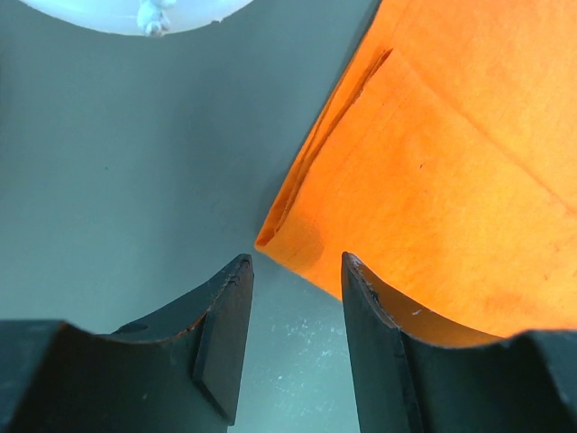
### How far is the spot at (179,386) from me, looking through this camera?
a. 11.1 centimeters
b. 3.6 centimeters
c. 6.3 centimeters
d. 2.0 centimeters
c. 6.3 centimeters

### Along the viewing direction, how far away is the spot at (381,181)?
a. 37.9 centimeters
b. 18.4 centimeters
b. 18.4 centimeters

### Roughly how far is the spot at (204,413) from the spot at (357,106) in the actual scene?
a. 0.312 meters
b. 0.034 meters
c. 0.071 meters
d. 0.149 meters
d. 0.149 meters

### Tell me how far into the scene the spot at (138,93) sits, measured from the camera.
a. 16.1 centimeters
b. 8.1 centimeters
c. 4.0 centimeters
a. 16.1 centimeters

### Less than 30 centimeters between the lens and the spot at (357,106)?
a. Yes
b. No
a. Yes

